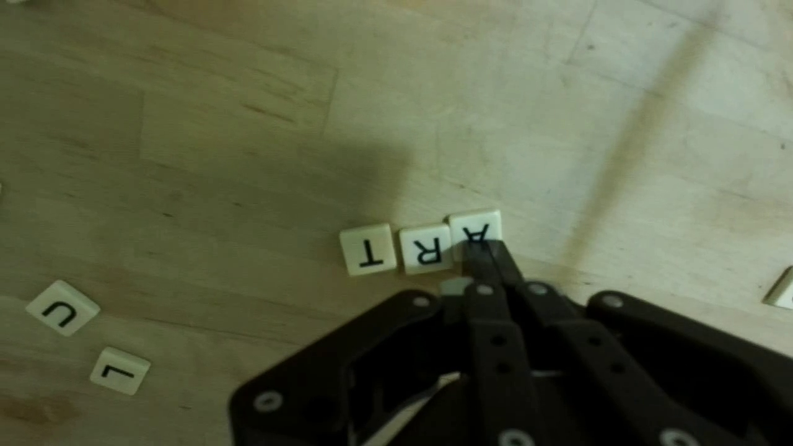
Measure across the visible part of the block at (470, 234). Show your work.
Physical size: about 1.9 cm
Opposite edges: (451, 238), (501, 230)
Size in the image = sqrt((501 - 451)^2 + (238 - 230)^2) = 51 px
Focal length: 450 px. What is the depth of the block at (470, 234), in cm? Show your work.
Depth = focal length * physical size / size in the image = 450 * 1.9 / 51 = 16.8 cm
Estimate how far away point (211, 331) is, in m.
0.186
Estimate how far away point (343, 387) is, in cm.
9.1
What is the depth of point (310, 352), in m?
0.100
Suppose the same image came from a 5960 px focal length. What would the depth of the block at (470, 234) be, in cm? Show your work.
Depth = focal length * physical size / size in the image = 5960 * 1.9 / 51 = 222.0 cm
